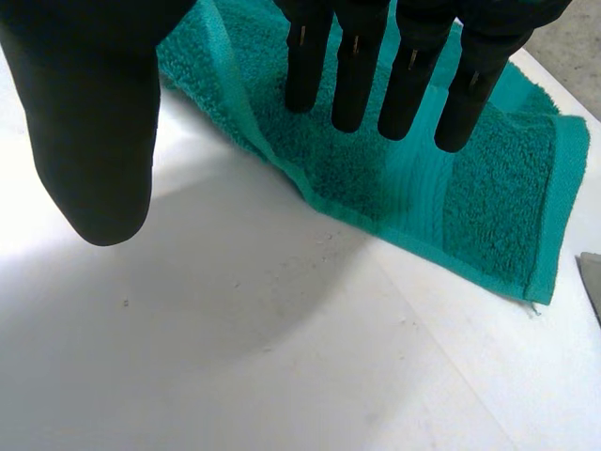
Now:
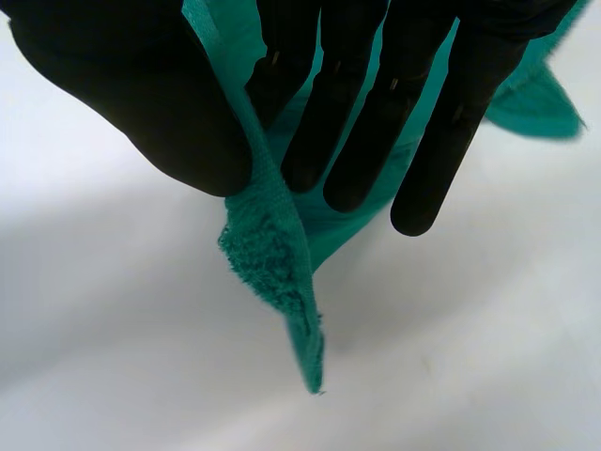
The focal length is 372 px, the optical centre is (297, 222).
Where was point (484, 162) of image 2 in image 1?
[421, 308]
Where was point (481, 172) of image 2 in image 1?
[423, 327]
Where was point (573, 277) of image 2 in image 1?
out of view
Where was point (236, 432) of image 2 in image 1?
out of view
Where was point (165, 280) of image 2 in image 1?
out of view
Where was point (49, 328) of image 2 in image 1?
out of view
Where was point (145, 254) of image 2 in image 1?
out of view
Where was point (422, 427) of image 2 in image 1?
out of view
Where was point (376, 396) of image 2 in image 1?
out of view
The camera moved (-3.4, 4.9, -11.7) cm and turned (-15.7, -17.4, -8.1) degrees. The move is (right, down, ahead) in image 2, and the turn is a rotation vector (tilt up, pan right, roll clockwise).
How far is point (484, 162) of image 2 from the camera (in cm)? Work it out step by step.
In image 1: (421, 308)
Lens distortion: small
Without the rotation = (421, 308) rotated by (15.7, 17.4, 8.1) degrees = (550, 237)
Disparity in y = 237 - 162 = 75 px
Pixels from centre = 237 - 222 = 15 px
Depth = (focal length * move down - pixels from centre * move ahead) / disparity = (372 * 4.9 - 15 * (-11.7)) / 75 = (1822.8 - (-175.5)) / 75 = 1998.3 / 75 = 26.6 cm
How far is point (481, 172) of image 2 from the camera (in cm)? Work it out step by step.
In image 1: (423, 327)
Lens distortion: small
Without the rotation = (423, 327) rotated by (15.7, 17.4, 8.1) degrees = (546, 257)
Disparity in y = 257 - 172 = 85 px
Pixels from centre = 257 - 222 = 35 px
Depth = (focal length * move down - pixels from centre * move ahead) / disparity = (372 * 4.9 - 35 * (-11.7)) / 85 = (1822.8 - (-409.5)) / 85 = 2232.3 / 85 = 26.3 cm
